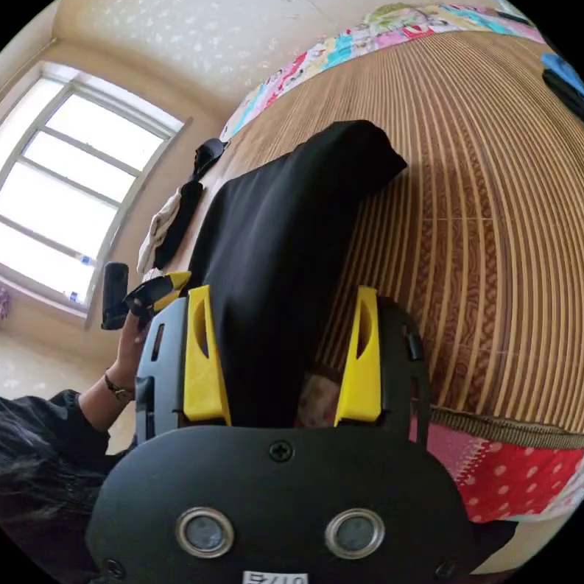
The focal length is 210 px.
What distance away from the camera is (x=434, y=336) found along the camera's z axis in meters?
0.122

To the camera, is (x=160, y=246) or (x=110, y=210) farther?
(x=110, y=210)

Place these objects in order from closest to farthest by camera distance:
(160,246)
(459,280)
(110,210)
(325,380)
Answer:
(459,280) → (325,380) → (160,246) → (110,210)

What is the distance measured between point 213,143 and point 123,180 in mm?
1148

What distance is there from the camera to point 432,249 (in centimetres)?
14.0

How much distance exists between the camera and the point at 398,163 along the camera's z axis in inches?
6.43

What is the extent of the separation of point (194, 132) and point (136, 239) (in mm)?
1054

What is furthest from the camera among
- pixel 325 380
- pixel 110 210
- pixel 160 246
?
pixel 110 210

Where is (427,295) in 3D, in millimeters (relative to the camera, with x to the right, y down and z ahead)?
(99, 2, 134)

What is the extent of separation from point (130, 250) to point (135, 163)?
822 mm

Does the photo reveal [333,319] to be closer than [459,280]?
No

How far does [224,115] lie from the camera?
1.427 m

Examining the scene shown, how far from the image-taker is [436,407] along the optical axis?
10.3cm

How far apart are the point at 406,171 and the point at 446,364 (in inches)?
7.26

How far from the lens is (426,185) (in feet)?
0.516

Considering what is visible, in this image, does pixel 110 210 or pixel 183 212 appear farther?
pixel 110 210

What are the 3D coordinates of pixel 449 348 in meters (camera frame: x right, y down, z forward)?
(0.104, 0.037, 0.111)

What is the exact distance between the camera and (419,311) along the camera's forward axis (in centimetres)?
13.5

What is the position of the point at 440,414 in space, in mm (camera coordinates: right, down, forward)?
(97, 78, 100)

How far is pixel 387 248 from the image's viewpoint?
0.552 ft

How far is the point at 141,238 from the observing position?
4.325 feet

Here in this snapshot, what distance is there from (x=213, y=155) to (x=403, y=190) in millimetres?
1008

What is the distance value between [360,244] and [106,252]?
1.797m
